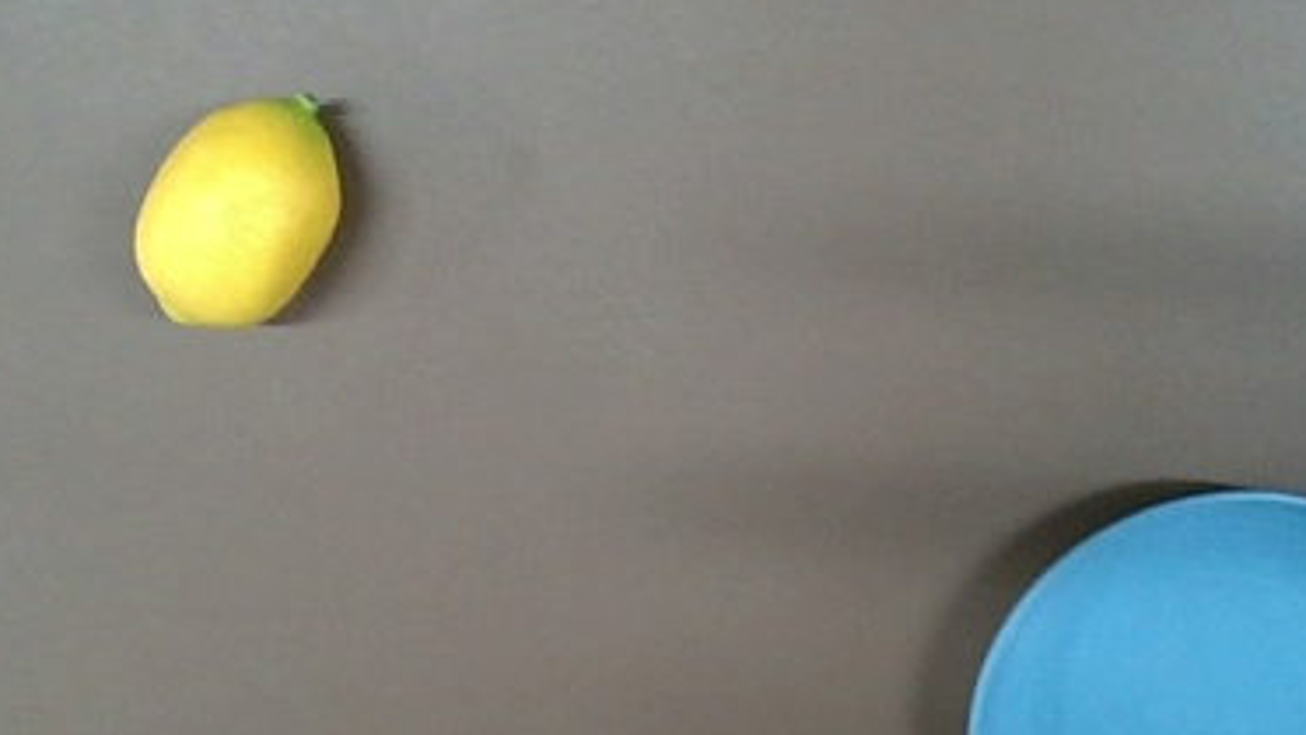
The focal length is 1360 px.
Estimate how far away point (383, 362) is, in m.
0.533
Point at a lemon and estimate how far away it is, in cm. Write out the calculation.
Location: (243, 204)
Edges: (226, 110), (247, 322)
Size in pixels = √((247 − 226)² + (322 − 110)²) = 213 px
Physical size ≈ 7.6 cm
Depth = focal length × physical size / size in pixels = 1360 × 7.6 / 213 = 48.5 cm
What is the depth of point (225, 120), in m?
0.486
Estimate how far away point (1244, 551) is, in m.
0.520
